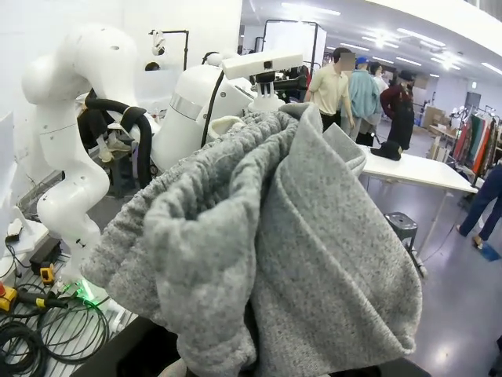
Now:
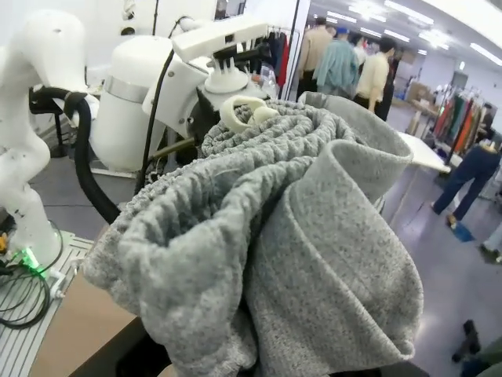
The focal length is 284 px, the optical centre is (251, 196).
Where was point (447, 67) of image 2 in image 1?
[460, 89]
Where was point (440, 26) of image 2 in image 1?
[451, 47]
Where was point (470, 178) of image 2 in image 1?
[493, 198]
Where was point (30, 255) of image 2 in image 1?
[85, 287]
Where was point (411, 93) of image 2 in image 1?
[426, 118]
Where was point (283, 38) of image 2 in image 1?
[305, 71]
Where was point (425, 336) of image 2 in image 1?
[458, 354]
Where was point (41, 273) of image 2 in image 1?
[97, 306]
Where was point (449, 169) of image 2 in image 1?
[476, 190]
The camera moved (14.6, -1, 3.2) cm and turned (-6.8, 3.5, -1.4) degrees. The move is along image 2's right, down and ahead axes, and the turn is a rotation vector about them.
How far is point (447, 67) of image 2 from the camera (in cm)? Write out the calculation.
Same point in image 1: (460, 89)
Lens distortion: too large to triangulate
Depth by eye ≈ 508.3 cm
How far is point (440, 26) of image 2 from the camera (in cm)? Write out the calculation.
Same point in image 1: (451, 47)
Lens distortion: too large to triangulate
Depth by eye ≈ 377.3 cm
